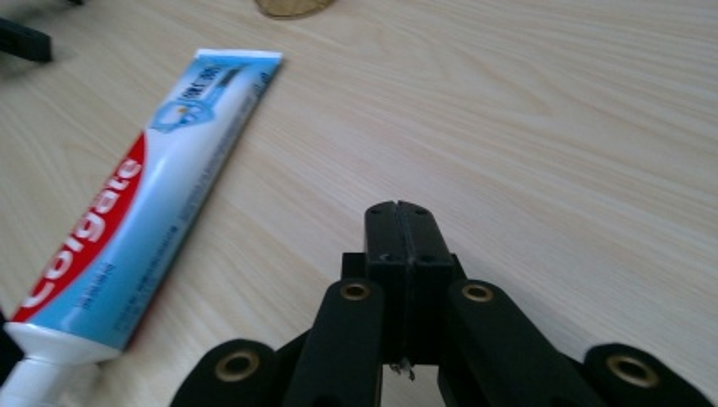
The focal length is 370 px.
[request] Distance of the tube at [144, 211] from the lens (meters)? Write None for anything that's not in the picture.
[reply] Approximately 0.156 m
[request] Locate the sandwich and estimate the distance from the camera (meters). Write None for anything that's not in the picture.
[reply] None
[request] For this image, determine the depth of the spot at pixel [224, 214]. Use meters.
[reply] Approximately 0.182 m
